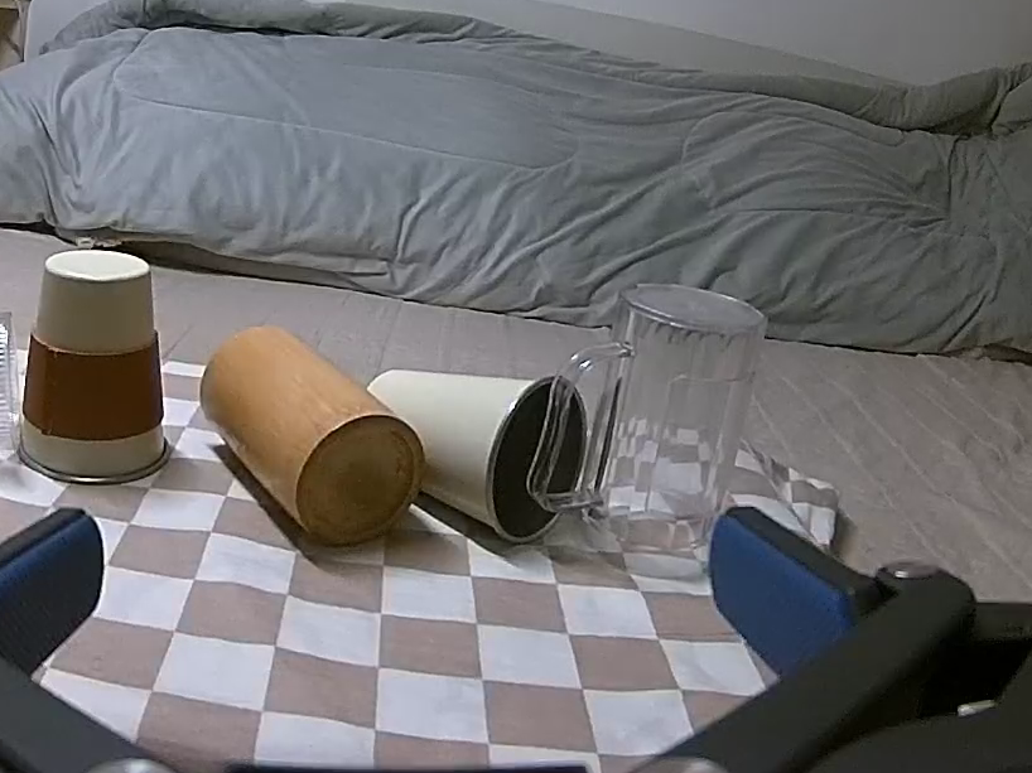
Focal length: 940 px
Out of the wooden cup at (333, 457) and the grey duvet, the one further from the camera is the grey duvet.
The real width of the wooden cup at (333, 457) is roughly 6.4 cm.
